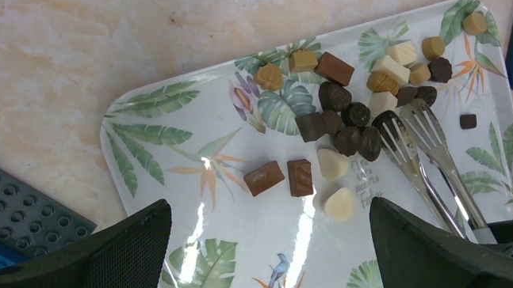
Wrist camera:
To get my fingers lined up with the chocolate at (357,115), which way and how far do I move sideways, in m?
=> right by 0.088 m
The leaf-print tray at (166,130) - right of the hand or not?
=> no
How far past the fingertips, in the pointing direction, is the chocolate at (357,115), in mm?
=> 180 mm
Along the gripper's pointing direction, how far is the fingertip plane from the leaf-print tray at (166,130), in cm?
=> 14.3 cm
